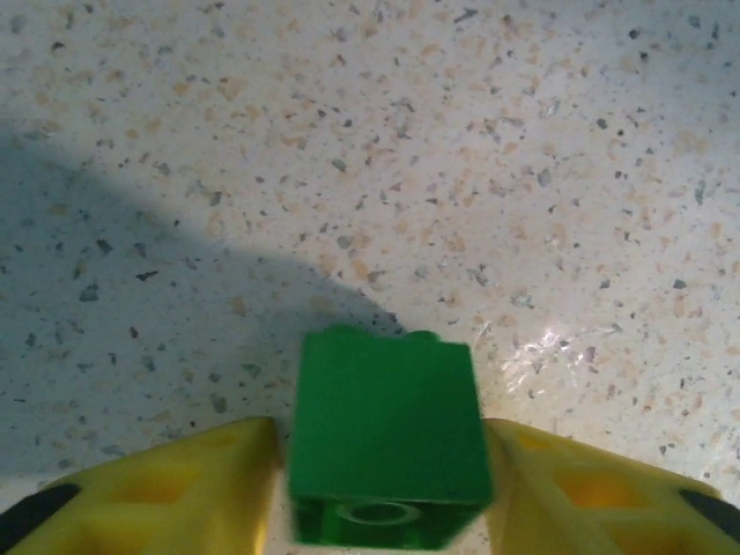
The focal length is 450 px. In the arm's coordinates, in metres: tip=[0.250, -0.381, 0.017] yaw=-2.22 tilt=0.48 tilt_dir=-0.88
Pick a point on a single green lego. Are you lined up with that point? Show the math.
Single green lego: at (387, 405)
Where the gripper would land: (376, 442)
Offset right in the picture: about 0.000 m
Offset up in the picture: about 0.014 m
Picture right, in the arm's axes = (cos(yaw), sin(yaw)) = (cos(-2.22), sin(-2.22)) = (-0.605, -0.797)
Picture up, in the arm's axes = (-sin(yaw), cos(yaw)) = (0.797, -0.605)
Move = offset right * picture right + offset up * picture up = 0.000 * (-0.605, -0.797) + 0.014 * (0.797, -0.605) = (0.011, -0.008) m
Target = tip + move = (0.250, -0.381) + (0.011, -0.008) = (0.261, -0.389) m
Distance to move = sqrt(0.011^2 + (-0.008)^2) = 0.014 m
Lined up (within 0.02 m)? 0.014 < 0.02, so yes
